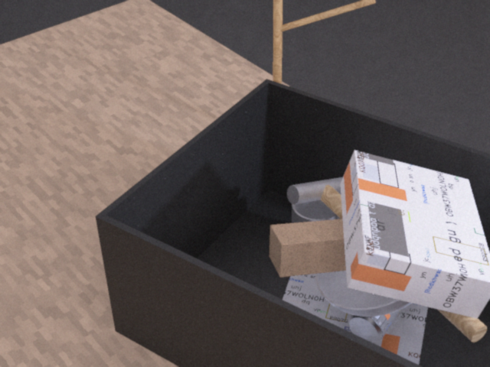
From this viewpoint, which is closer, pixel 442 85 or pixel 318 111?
pixel 318 111

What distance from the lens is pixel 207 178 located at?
123.8 cm

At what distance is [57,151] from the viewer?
5.035ft

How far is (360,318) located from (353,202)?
0.612 ft

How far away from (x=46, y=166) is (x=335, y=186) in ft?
1.931

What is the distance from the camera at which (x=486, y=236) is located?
3.962ft

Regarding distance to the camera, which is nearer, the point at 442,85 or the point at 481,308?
the point at 481,308

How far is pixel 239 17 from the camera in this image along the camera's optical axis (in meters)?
3.281

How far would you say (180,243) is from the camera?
4.063 ft

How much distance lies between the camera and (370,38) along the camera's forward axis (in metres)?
3.129

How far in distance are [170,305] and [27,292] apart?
0.303m

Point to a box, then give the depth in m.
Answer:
[308, 248], 1.058 m

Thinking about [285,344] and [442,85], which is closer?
[285,344]

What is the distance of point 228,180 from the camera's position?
129.7 centimetres

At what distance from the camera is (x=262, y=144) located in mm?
1351

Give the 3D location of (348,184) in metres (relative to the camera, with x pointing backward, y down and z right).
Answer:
(-1.090, 0.002, 0.138)

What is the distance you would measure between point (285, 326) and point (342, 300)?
8.89 inches

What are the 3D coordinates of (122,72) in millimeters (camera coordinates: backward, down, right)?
(-1757, -238, -261)
